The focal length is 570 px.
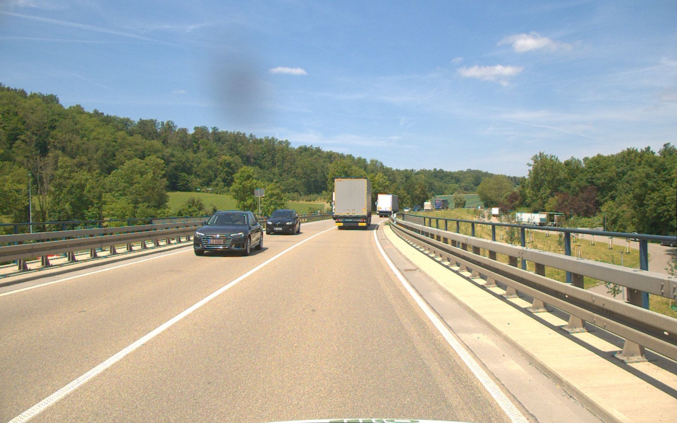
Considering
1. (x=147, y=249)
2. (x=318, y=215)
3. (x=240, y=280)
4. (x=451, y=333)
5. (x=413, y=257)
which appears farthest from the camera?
(x=318, y=215)

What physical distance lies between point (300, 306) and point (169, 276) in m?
5.16

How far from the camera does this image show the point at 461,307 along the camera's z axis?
9.24 meters

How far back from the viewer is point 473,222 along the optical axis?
55.4 feet

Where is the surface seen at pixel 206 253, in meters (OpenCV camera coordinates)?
(-4.74, 1.51, 19.65)

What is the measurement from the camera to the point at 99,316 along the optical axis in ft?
27.3

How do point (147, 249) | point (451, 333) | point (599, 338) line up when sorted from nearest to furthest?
point (599, 338) < point (451, 333) < point (147, 249)

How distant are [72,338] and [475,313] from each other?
5539 mm

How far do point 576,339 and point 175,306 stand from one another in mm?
5968

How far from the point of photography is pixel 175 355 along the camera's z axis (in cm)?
609

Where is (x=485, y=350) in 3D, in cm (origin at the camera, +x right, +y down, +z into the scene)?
(159, 153, 641)

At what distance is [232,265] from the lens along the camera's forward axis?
52.5 ft

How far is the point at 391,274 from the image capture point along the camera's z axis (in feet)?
46.3

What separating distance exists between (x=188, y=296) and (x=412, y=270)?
21.9 feet

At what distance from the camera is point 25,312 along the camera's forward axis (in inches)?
334

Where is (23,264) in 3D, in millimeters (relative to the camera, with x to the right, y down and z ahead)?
(-8477, 1411, 15039)

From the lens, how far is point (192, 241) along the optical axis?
25.6 meters

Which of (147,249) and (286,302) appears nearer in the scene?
(286,302)

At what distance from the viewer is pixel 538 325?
7222 millimetres

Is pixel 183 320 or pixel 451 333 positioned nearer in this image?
pixel 451 333

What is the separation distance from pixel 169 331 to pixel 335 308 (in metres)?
2.77

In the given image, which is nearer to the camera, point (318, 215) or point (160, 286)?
point (160, 286)

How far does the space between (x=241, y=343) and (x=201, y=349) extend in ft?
1.55
